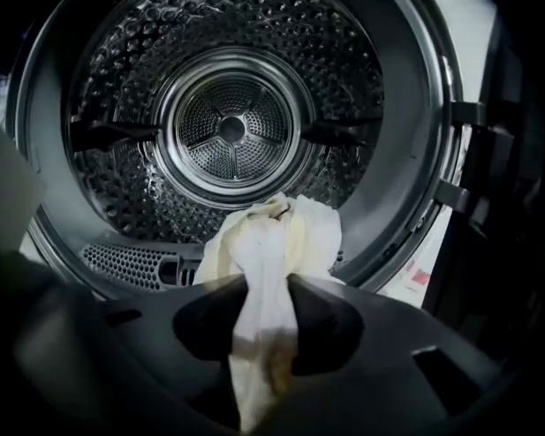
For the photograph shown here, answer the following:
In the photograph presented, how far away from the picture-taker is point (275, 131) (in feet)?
1.317

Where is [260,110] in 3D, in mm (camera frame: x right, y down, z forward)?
(-41, -358, 369)

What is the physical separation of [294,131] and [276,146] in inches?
3.11

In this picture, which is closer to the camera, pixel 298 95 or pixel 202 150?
pixel 298 95

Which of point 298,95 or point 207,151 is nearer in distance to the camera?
point 298,95

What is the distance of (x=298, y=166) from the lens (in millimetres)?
435

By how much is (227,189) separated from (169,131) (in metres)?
0.285

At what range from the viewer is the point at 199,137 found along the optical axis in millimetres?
374

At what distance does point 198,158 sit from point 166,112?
19.3cm

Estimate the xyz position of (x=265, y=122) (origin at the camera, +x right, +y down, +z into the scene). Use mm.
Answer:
(-24, -322, 388)

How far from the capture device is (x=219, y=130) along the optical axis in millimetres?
381

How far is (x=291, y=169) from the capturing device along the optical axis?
0.444 metres

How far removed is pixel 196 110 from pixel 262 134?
0.799ft

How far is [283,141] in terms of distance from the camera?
16.36 inches

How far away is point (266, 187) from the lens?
0.461 m

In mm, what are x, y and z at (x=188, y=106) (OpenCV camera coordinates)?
(-279, -366, 313)

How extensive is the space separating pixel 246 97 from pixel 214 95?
105 millimetres

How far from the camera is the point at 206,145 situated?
39.2 cm

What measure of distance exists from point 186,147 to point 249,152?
0.221 metres

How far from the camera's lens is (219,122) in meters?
0.369
